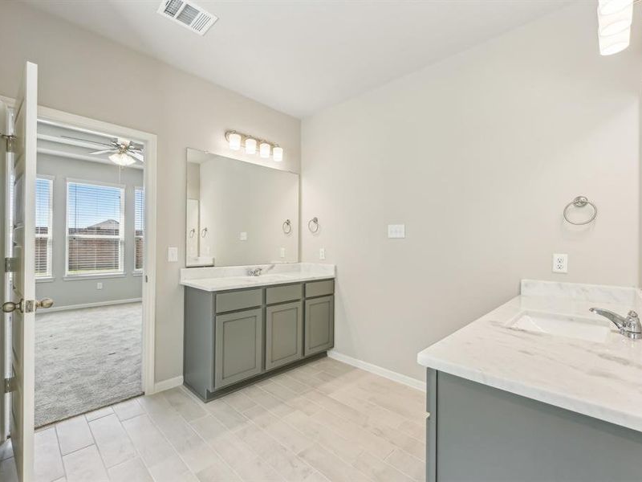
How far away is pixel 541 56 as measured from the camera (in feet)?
6.65

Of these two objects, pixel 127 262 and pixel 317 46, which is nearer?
pixel 317 46

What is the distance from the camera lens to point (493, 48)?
2.23 m

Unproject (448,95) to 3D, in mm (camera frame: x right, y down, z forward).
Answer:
(1029, -1172, 2473)

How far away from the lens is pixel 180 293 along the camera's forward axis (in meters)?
2.69

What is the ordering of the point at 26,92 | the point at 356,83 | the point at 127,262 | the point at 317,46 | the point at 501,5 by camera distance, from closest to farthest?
the point at 26,92 < the point at 501,5 < the point at 317,46 < the point at 356,83 < the point at 127,262

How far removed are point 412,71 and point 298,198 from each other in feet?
5.72

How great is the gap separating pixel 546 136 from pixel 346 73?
1.64 meters

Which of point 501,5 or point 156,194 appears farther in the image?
point 156,194

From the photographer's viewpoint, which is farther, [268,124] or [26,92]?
[268,124]

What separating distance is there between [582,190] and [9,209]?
3.43m

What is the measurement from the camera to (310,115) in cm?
357

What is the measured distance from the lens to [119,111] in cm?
235

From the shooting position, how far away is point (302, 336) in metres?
3.03

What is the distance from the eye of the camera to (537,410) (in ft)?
2.66

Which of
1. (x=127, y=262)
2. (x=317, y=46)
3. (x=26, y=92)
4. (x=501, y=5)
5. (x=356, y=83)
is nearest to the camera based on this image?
(x=26, y=92)

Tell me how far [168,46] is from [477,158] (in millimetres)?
2506

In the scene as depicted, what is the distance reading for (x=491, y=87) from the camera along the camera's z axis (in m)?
2.25

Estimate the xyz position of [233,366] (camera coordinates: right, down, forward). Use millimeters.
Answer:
(-703, 1013, 2481)

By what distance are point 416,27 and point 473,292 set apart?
76.2 inches

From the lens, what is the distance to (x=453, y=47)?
7.69ft

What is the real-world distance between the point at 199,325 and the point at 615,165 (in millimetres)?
3006

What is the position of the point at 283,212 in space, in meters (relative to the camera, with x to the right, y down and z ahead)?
(-0.43, -0.33, 3.56)
